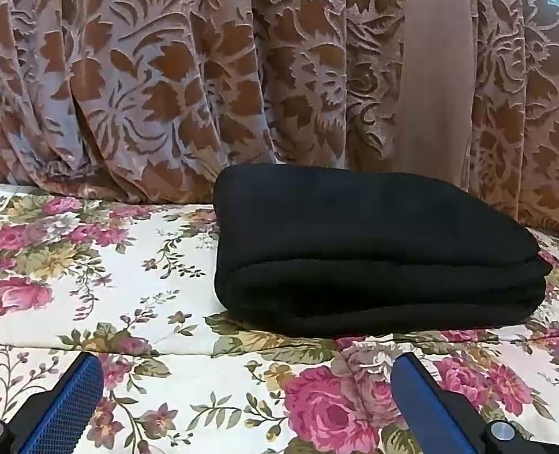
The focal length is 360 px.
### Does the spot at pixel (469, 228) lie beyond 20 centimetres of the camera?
Yes.

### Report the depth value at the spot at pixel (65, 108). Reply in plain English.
The distance between the lens and the spot at pixel (65, 108) is 37.4 centimetres.

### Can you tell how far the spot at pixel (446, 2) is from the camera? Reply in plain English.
From where the picture was taken, the spot at pixel (446, 2) is about 33.6 centimetres away.

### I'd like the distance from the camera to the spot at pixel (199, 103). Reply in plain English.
The z-distance from the camera to the spot at pixel (199, 103) is 41.2 centimetres.

